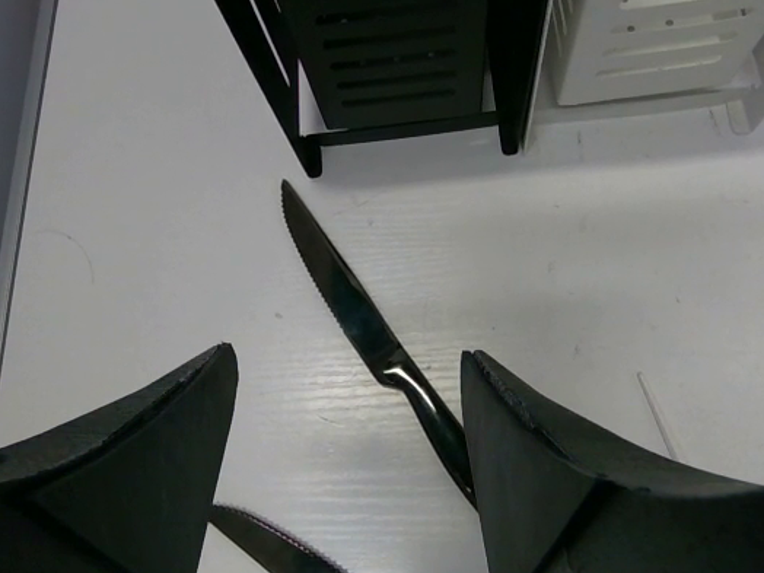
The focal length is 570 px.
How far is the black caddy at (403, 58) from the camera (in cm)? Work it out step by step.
True size ≈ 10.9 cm
Opposite edges: (247, 58), (538, 58)
Size in the image = 538 − 247 = 291 px
Depth = focal length × true size / size in the image = 570 × 10.9 / 291 = 21.4 cm
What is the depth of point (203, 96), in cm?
32.7
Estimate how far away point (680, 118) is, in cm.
27.8
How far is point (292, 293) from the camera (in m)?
0.285
